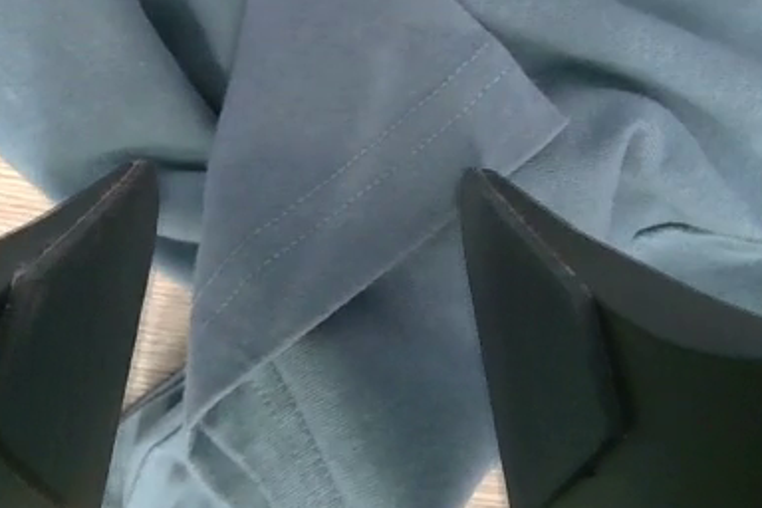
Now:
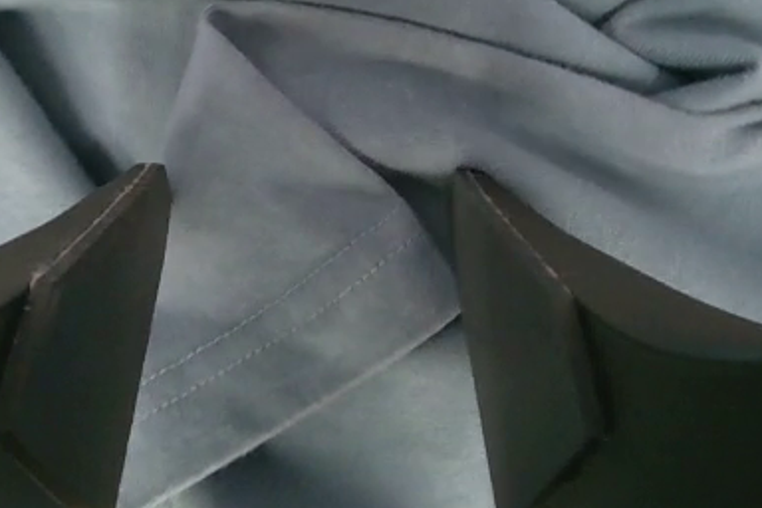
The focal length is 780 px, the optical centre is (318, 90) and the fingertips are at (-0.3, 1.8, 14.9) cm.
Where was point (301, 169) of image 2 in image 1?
[392, 9]
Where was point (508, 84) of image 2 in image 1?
out of view
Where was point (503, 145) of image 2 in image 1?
out of view
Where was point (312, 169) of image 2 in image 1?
[404, 8]
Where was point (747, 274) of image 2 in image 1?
out of view
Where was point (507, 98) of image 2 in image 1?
out of view
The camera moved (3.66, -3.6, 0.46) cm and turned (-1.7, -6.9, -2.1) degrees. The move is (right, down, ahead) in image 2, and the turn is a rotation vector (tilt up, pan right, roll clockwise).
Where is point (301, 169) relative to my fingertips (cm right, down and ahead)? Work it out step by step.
Same point in image 1: (392, 9)
Lens distortion: small
With the camera's turn undone = (392, 9) rotated by (1.7, 6.9, 2.1) degrees = (492, -12)
Parallax in x = 492 - 301 = 191 px
Pixels from centre = 492 - 318 = 174 px
Depth = (focal length · move right - pixels from centre · move ahead) / parallax = (780 · 3.66 - 174 · 0.46) / 191 = (2854.8 - 80.04) / 191 = 2774.76 / 191 = 14.5 cm
Right of the camera = (x - centre x) · depth / focal length = (301 - 318) · 14.5 / 780 = -0.3 cm
Down from the camera = (y - centre y) · depth / focal length = (169 - 90) · 14.5 / 780 = 1.5 cm
Offset = (right, down, depth) - fingertips = (-0.3, 1.5, 14.5) - (-0.3, 1.8, 14.9) = (0.0, -0.3, -0.4) cm
Is that point where the fingertips would close? yes
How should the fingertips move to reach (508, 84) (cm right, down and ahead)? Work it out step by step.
Same point in image 1: out of view, so can't triangulate
Depth by eye ≈ 13.9 cm
Right of the camera = (x - centre x) · depth / focal length = (508 - 318) · 13.9 / 780 = 3.4 cm
Down from the camera = (y - centre y) · depth / focal length = (84 - 90) · 13.9 / 780 = -0.1 cm
Offset = (right, down, depth) - fingertips = (3.4, -0.1, 13.9) - (-0.3, 1.8, 14.9) = (3.7, -1.9, -1.0) cm
Is that point where the fingertips would close? no
